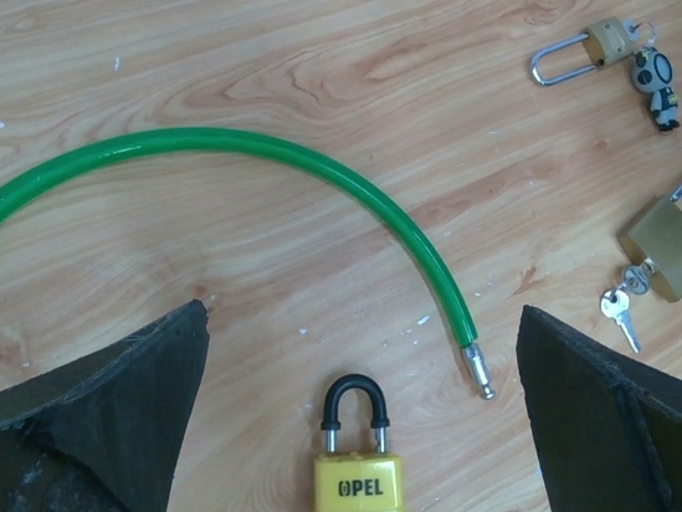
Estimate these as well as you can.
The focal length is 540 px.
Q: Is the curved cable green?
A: Yes, the curved cable is green.
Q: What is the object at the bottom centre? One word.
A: Padlock
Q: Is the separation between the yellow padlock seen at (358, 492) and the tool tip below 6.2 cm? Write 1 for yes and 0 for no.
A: 0
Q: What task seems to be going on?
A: A gripper seems to be getting ready to pick up one of the locks on the wooden surface.
